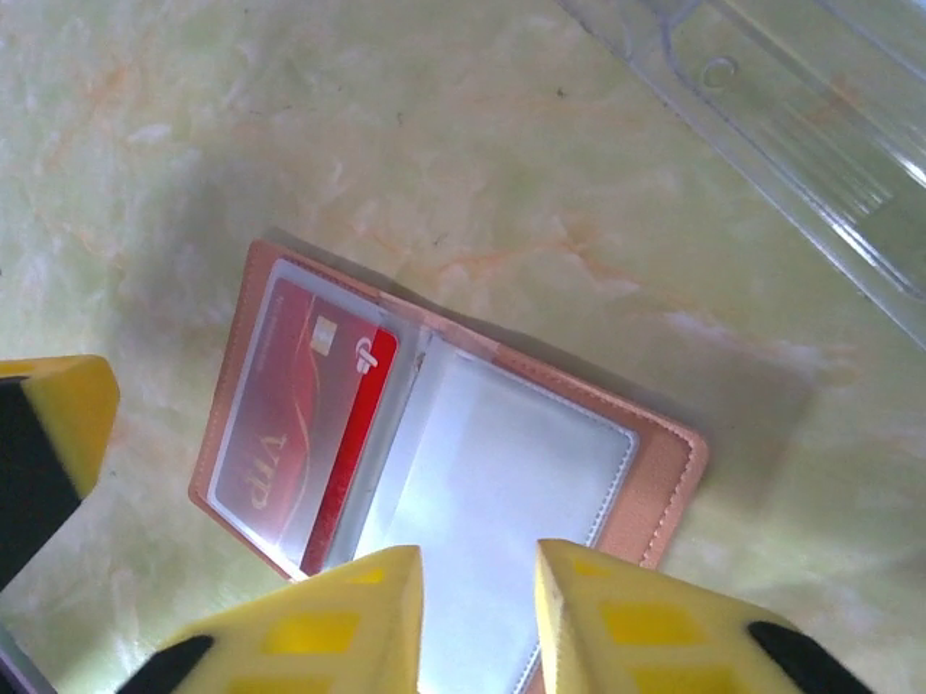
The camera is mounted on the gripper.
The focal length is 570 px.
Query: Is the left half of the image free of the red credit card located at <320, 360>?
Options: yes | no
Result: no
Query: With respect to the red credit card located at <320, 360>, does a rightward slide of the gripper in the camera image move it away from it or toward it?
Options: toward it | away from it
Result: away from it
